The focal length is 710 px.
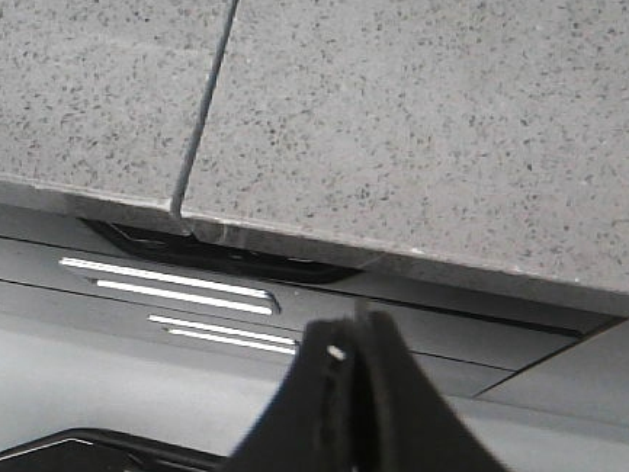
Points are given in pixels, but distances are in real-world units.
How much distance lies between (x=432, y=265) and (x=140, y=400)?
3.439 feet

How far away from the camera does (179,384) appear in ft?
4.083

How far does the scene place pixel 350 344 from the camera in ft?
0.339

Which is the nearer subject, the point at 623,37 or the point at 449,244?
the point at 449,244

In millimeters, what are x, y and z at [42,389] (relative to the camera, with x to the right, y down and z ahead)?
(-455, 256, 1252)

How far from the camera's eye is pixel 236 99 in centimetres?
30.1

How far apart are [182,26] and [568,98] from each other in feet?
0.556

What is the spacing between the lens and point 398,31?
12.08 inches

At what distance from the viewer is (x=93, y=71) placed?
0.308m

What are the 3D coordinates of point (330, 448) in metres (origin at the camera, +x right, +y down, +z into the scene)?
(0.002, 0.023, 0.079)

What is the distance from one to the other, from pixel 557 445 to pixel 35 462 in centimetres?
82.0

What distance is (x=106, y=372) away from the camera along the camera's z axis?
1.253 metres

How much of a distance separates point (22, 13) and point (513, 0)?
0.716 feet

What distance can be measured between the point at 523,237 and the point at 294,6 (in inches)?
5.58

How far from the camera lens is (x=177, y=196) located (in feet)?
0.956

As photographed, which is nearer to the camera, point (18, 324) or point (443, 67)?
point (443, 67)

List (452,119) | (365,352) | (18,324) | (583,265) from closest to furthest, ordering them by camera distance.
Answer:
(365,352), (583,265), (452,119), (18,324)

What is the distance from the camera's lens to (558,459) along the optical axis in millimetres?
1194

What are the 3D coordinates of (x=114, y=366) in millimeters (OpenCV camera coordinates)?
(-339, 220, 1254)

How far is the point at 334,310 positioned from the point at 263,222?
297 millimetres

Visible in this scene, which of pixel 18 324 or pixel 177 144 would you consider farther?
pixel 18 324

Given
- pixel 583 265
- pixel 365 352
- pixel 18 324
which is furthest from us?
pixel 18 324

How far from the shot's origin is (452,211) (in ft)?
0.925
